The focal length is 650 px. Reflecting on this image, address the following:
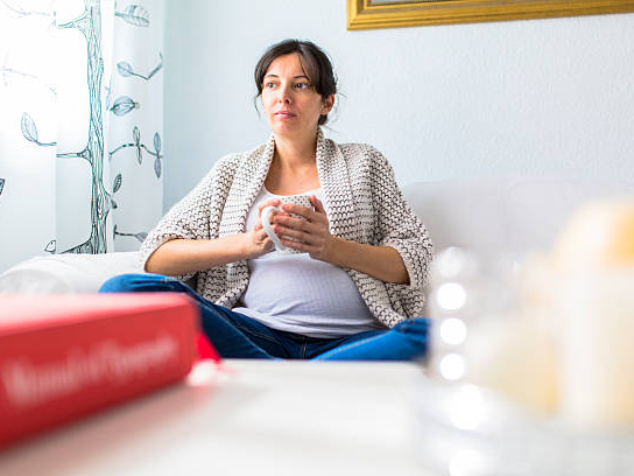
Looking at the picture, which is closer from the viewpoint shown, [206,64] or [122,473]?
[122,473]

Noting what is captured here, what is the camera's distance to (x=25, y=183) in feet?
4.86

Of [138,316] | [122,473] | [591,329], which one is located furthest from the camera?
[138,316]

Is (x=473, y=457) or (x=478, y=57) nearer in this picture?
(x=473, y=457)

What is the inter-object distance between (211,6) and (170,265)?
1025 millimetres

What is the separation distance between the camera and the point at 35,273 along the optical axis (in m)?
1.20

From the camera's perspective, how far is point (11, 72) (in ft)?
4.73

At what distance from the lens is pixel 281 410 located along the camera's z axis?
38cm

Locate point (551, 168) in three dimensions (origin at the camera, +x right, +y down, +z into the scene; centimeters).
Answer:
(68, -20, 185)

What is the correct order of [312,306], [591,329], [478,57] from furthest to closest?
[478,57], [312,306], [591,329]

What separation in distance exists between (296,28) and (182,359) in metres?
1.78

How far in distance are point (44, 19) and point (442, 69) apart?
1.09m

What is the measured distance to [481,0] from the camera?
6.12 feet

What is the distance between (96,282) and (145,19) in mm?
1029

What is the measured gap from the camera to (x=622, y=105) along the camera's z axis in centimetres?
181

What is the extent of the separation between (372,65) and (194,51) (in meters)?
0.60

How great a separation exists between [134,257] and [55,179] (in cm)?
27

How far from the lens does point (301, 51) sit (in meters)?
1.64

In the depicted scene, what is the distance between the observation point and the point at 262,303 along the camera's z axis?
147cm

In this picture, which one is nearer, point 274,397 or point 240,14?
point 274,397

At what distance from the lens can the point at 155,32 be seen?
2.04 meters

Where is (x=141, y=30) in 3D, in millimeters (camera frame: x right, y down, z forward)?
(-532, -628, 1973)

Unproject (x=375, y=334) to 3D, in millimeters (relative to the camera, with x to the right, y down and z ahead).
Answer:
(124, 202, 1355)
